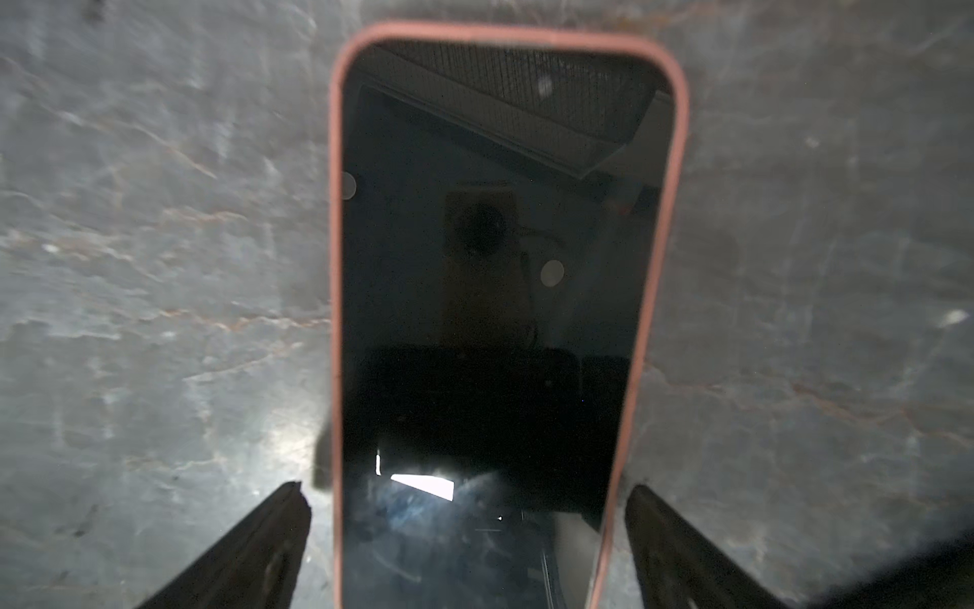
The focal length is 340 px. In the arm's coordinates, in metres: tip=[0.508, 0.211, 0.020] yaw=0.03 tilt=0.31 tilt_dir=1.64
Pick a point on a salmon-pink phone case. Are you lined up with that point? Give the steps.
Salmon-pink phone case: at (393, 30)
Going straight down, the gripper lands at: (471, 495)
Gap right in the picture ~ -0.019 m
Gap up in the picture ~ 0.110 m
Picture right, in the arm's axes = (cos(yaw), sin(yaw)) = (cos(0.03), sin(0.03)) = (1.000, 0.030)
Picture up, in the arm's axes = (-sin(yaw), cos(yaw)) = (-0.030, 1.000)
Move = gap right * picture right + gap up * picture up = -0.019 * (1.000, 0.030) + 0.110 * (-0.030, 1.000) = (-0.022, 0.109) m
Target = tip + move = (0.508, 0.211) + (-0.022, 0.109) = (0.486, 0.320) m
Length of the move = sqrt((-0.022)**2 + 0.109**2) = 0.111 m
Lined up (within 0.02 m)? 0.111 >= 0.02, so no
